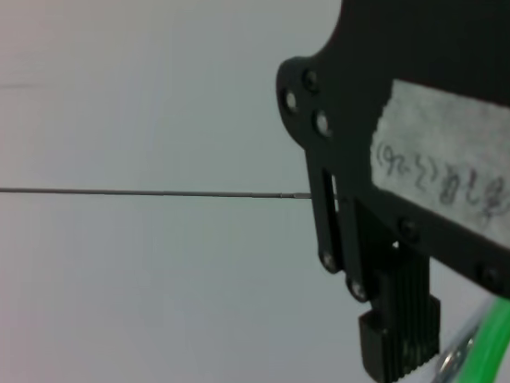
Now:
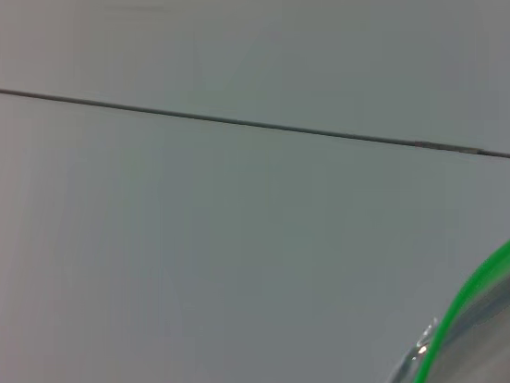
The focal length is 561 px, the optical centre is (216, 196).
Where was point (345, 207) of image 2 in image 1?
[229, 274]
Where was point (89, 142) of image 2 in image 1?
out of view
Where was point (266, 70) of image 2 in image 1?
[137, 145]
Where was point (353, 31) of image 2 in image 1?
[216, 100]
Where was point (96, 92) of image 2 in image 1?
out of view
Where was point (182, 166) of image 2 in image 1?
[60, 253]
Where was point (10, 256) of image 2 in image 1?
out of view
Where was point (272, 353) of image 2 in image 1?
out of view
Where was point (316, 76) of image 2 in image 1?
[186, 146]
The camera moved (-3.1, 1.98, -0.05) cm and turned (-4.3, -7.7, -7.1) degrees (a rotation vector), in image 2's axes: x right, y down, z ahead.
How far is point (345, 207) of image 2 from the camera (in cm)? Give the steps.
In image 1: (229, 274)
Lens distortion: small
Without the rotation = (229, 274) rotated by (4.3, 7.7, 7.1) degrees = (297, 238)
Shift in x = 297 - 345 = -48 px
Pixels from centre = 297 - 216 = 81 px
Depth = (focal length * move right - pixels from centre * move ahead) / shift = (561 * (-3.1) - 81 * (-0.05)) / (-48) = (-1739.1 - (-4.05)) / (-48) = -1735.05 / (-48) = 36.1 cm
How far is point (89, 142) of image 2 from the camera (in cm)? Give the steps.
In image 1: out of view, so can't triangulate
Depth by eye: about 39.5 cm
